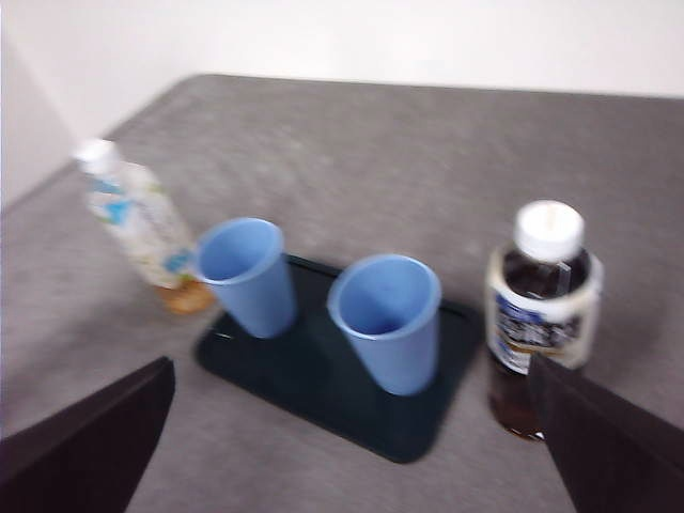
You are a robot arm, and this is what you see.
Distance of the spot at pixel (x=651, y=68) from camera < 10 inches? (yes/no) no
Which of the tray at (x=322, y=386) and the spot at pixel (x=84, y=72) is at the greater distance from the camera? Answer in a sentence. The spot at pixel (x=84, y=72) is further away.
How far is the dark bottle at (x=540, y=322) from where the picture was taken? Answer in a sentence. It's about 10.5 inches away.
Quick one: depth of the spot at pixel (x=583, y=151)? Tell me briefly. Estimated at 23.3 inches.
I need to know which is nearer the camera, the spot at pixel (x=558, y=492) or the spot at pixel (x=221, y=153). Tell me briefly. Should be the spot at pixel (x=558, y=492).
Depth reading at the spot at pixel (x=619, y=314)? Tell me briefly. About 17.1 inches from the camera.
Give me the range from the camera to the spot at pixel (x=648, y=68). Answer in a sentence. The depth is 24.7 inches.
